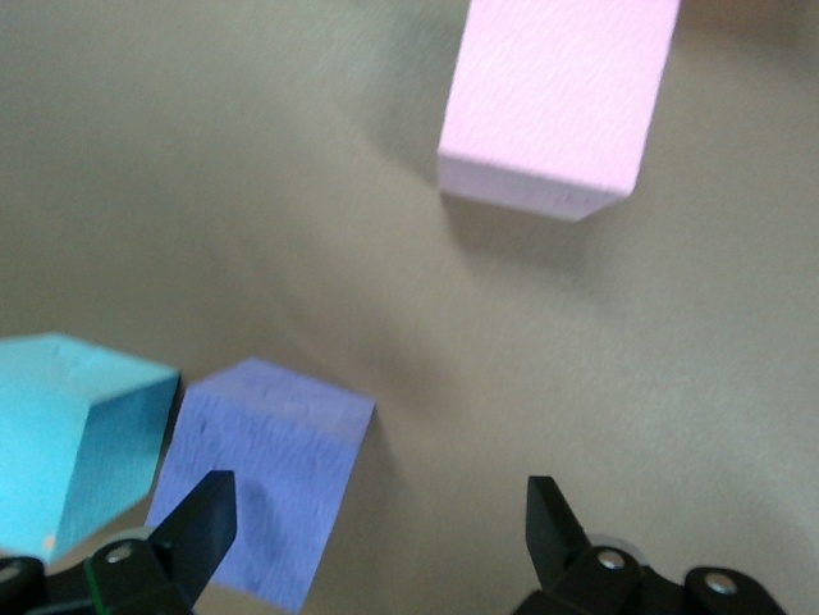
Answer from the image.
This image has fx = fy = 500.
Measured against the claw, the blue block seen at (72, 434) lies left.
